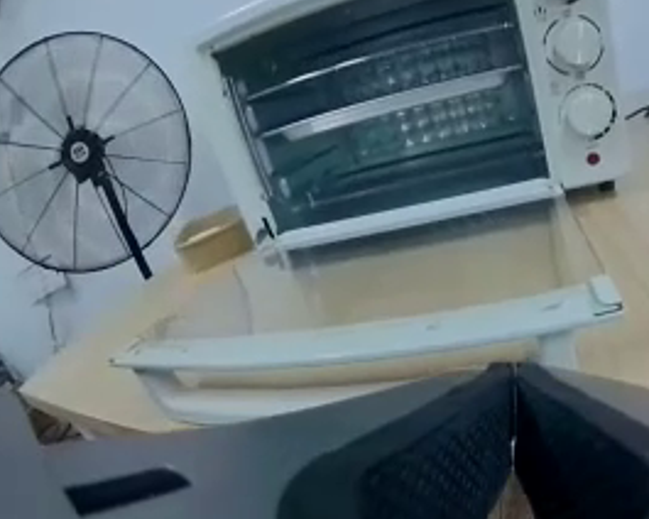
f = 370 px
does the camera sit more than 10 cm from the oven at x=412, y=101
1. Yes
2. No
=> 1.
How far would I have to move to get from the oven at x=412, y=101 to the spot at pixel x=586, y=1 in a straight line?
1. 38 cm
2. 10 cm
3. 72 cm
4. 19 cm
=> 4.
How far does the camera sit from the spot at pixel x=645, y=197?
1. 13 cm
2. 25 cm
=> 2.
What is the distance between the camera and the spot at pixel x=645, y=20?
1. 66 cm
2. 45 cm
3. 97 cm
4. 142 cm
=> 1.
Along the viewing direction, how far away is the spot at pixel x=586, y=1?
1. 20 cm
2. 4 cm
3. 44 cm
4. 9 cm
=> 1.
